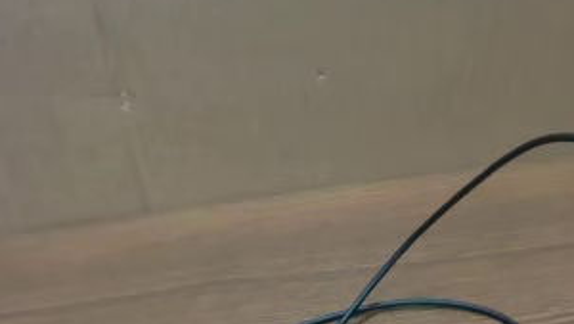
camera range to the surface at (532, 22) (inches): 23
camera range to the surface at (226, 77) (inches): 24
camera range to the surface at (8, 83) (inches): 24
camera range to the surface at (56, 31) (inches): 24
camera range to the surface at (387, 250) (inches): 20
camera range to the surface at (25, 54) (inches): 24
